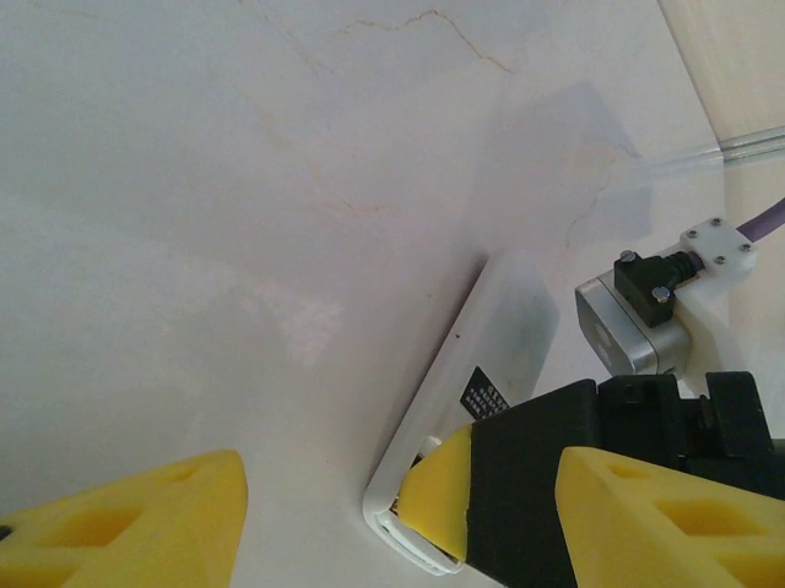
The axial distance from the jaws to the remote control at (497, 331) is 4 inches.
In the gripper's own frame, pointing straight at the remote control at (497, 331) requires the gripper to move down.
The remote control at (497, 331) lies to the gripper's right.
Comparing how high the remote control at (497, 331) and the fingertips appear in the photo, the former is higher.
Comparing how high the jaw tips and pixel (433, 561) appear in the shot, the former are higher.
